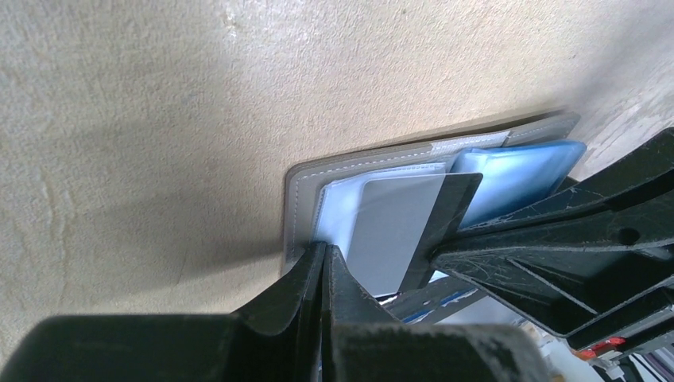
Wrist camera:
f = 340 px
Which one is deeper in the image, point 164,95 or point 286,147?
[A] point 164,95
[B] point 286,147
B

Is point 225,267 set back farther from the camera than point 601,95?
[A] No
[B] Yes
A

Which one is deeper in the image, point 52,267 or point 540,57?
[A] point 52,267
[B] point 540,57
B

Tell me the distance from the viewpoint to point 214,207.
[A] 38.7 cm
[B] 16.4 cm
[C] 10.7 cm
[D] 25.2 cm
C

